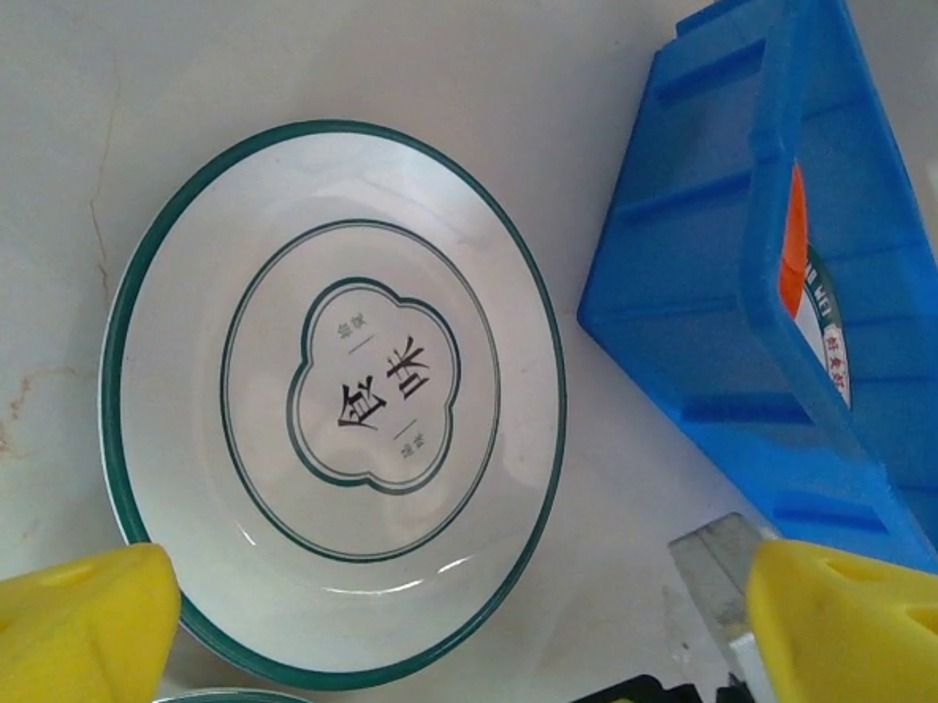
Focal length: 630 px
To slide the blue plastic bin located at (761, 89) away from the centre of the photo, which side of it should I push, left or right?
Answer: left
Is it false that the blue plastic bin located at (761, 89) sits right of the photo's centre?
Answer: no
